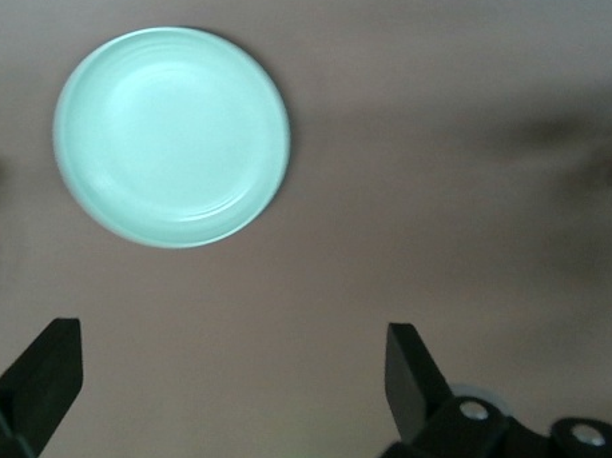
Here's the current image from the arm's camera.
| estimated width of the plate at (173, 127) (centimeters) | 20 |
| sensor-to-plate at (173, 127) distance (centimeters) | 47 |
